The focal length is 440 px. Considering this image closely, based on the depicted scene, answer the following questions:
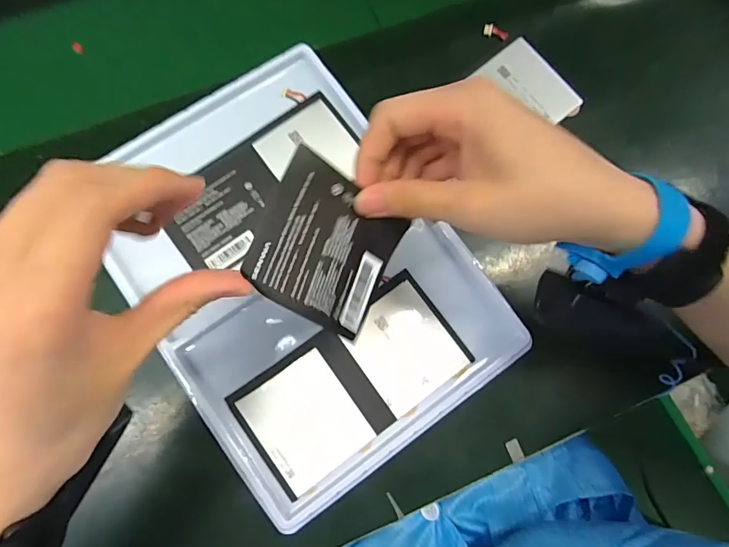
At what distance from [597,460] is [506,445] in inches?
5.61

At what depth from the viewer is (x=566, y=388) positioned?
0.362 m

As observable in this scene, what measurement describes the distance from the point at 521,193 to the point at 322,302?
0.360 ft

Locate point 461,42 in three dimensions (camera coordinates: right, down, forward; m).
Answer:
(0.091, -0.216, 0.420)

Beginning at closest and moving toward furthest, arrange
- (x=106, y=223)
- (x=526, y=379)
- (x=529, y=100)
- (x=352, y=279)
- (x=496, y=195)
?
(x=106, y=223)
(x=496, y=195)
(x=352, y=279)
(x=526, y=379)
(x=529, y=100)

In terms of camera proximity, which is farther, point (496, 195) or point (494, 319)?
point (494, 319)

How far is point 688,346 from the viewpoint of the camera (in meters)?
0.336

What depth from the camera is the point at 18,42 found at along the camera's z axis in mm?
423

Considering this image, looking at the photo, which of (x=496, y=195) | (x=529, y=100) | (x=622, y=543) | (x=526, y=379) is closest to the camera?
(x=496, y=195)

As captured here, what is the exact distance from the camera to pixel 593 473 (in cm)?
40.4

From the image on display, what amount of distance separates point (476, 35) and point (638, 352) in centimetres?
31.5

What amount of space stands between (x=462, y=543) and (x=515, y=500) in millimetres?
65

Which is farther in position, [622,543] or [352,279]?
[622,543]

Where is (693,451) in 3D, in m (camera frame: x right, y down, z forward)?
(0.364, 0.198, 0.480)

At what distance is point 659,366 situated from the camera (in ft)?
1.152

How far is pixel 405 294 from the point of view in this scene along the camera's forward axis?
1.160 ft

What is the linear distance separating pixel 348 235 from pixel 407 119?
6.7 cm

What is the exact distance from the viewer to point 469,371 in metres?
0.343

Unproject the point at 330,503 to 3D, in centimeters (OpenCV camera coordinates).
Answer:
(-2.5, 16.7, 31.7)

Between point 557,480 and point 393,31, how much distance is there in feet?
1.459

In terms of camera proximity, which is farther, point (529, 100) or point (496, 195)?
point (529, 100)

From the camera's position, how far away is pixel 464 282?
1.173ft

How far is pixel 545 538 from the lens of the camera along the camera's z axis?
32.2 cm
